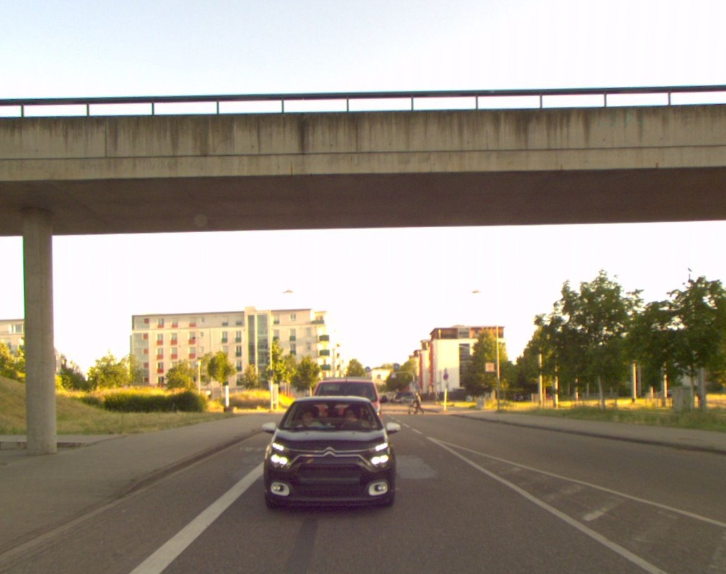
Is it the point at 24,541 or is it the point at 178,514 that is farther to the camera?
the point at 178,514

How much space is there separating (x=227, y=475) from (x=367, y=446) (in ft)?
16.2

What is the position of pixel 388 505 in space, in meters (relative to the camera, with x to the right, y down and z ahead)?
(0.30, 2.66, 6.44)

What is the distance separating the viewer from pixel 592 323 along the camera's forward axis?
29539mm

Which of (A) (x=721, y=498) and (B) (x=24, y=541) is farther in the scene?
(A) (x=721, y=498)

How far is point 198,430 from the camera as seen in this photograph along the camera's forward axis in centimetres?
2036

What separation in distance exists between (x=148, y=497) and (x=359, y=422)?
3.56 m

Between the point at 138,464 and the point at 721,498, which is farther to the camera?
the point at 138,464

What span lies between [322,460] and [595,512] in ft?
12.4

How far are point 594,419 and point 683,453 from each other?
1186 centimetres

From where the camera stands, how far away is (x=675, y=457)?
13.5 m

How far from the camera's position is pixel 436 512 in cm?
713

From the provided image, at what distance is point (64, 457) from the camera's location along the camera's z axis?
40.7ft

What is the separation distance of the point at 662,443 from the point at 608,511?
1067 cm

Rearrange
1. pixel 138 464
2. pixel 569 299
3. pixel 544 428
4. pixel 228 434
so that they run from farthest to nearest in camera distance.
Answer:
pixel 569 299
pixel 544 428
pixel 228 434
pixel 138 464

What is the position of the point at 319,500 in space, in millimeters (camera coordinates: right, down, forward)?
(-516, 2487, 6185)

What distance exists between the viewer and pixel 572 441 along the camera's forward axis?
57.6 feet

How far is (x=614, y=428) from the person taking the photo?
2124 centimetres

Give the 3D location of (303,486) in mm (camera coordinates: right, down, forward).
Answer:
(-715, 2336, 6258)

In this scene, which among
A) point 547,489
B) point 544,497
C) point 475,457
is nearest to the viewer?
point 544,497

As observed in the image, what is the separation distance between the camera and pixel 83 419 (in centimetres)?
2580

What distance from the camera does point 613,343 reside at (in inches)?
1099

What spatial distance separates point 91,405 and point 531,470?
30631 millimetres
